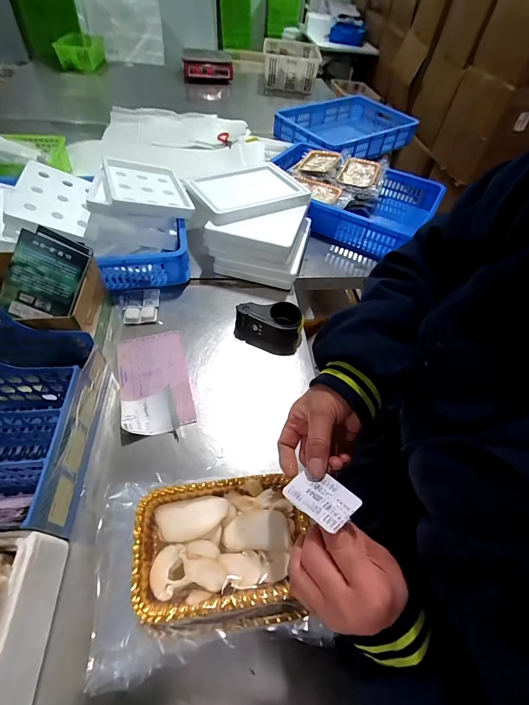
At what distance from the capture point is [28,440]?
1.849ft

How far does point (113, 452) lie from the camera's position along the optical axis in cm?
57.2

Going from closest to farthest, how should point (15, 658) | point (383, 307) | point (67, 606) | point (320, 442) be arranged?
point (320, 442)
point (383, 307)
point (15, 658)
point (67, 606)

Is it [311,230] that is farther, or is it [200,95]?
[200,95]

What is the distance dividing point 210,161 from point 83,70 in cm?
97.5

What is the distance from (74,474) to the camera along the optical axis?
20.43 inches

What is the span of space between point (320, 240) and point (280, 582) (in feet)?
2.939

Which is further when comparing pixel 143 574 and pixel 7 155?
pixel 7 155

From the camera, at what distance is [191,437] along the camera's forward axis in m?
0.609

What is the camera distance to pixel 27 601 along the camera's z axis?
1.413 feet

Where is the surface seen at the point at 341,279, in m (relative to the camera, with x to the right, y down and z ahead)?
(0.224, -0.213, 0.921)

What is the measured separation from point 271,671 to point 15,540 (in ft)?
1.224

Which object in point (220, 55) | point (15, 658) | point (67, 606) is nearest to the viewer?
point (15, 658)

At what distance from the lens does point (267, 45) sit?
1560mm

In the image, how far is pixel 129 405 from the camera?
632mm

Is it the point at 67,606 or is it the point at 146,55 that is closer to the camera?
the point at 67,606

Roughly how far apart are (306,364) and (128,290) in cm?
49.1

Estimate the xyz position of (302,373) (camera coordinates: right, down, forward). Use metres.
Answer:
(0.084, 0.047, 0.709)

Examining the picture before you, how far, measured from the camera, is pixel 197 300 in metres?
0.817

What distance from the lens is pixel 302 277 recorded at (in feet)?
2.976

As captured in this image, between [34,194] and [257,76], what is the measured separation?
4.815 ft

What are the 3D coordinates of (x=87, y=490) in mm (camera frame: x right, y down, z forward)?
(-299, 234, 534)

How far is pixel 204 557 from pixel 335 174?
43.98 inches
